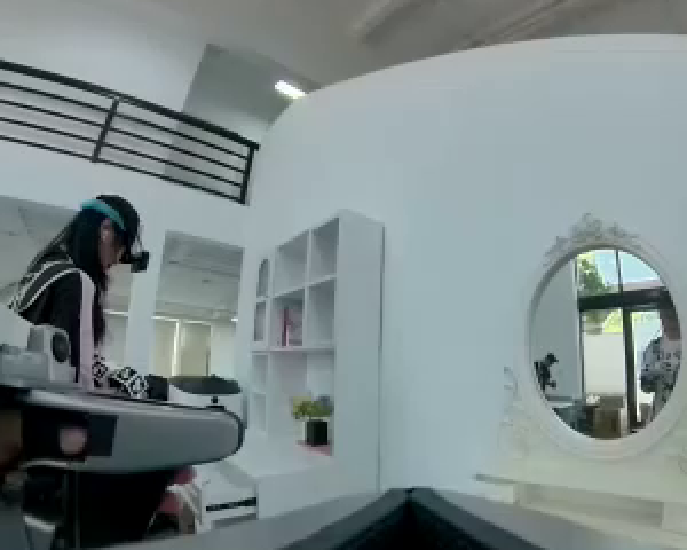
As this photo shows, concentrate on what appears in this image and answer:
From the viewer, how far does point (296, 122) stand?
10.078ft

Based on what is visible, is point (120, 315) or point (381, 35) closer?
point (120, 315)

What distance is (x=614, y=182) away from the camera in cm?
84.3

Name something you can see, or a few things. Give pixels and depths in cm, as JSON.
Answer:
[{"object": "dressing table", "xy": [635, 503], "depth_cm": 56.6}]

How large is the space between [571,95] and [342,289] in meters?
1.209

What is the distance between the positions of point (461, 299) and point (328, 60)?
473.1cm

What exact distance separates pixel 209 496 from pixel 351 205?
1.606 m

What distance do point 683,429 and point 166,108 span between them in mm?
4521

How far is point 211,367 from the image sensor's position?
3.826m

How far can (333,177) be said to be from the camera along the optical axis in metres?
2.278

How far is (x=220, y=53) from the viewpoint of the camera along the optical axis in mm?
4361

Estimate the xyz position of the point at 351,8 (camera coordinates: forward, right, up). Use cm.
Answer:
(437.2, -1.7, 377.8)

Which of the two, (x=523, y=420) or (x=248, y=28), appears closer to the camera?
(x=523, y=420)

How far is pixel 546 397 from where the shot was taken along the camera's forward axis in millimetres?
901

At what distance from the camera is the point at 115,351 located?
2759 mm

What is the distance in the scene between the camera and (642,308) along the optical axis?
0.733m

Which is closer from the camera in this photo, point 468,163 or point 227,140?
point 468,163

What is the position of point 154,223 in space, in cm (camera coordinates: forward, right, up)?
(307.4, -172.3, 48.4)
